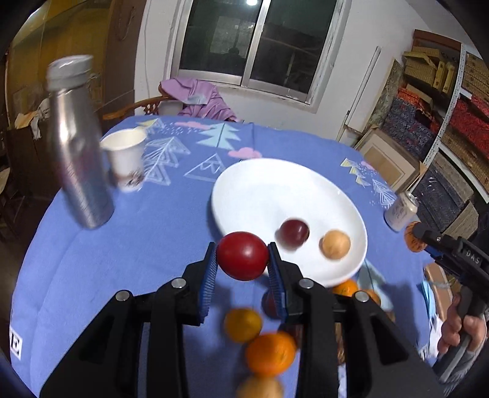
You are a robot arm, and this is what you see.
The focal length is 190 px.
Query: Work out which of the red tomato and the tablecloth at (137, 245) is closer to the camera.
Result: The red tomato
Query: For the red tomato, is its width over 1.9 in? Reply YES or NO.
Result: NO
